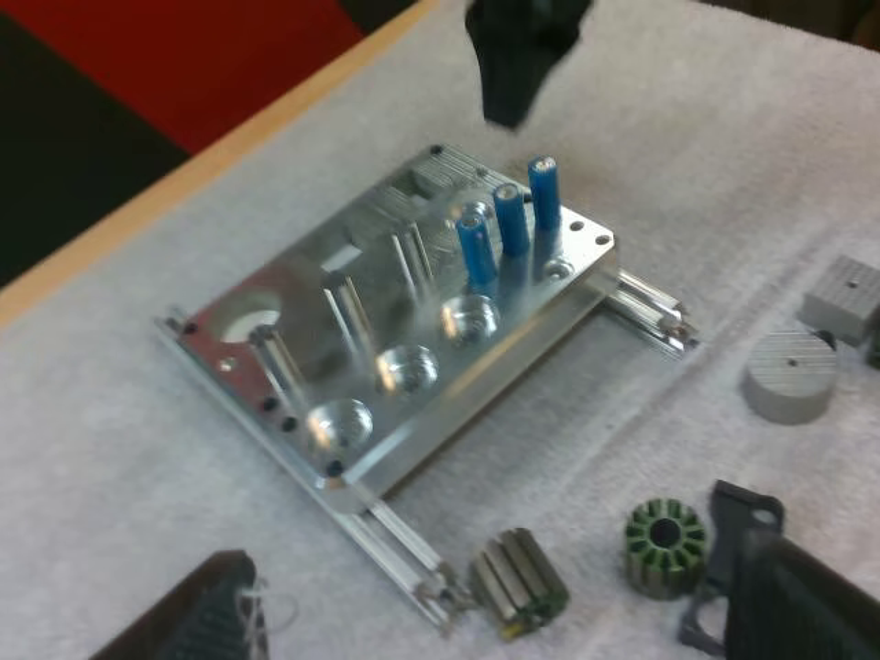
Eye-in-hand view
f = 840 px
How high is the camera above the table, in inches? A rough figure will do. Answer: 17 inches
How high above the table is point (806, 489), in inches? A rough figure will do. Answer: 0 inches
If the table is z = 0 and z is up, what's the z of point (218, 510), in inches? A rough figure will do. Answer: 0 inches
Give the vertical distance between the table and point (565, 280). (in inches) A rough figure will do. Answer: 2 inches
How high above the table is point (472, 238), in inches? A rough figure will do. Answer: 4 inches
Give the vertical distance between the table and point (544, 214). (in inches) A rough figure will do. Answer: 3 inches
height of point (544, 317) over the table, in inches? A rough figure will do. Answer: 2 inches
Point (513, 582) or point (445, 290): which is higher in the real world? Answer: Point (445, 290)
